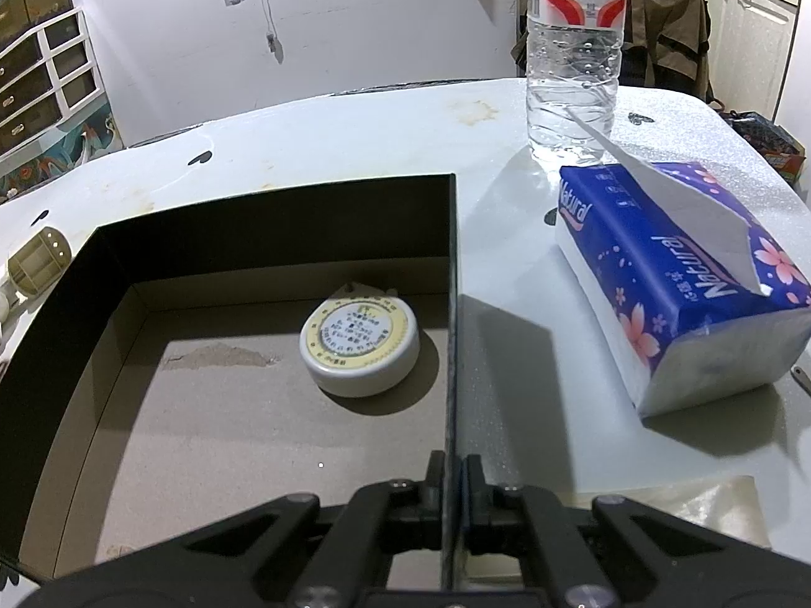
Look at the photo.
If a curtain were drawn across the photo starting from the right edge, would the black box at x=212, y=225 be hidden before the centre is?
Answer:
No.
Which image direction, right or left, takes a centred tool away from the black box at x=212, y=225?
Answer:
Right.
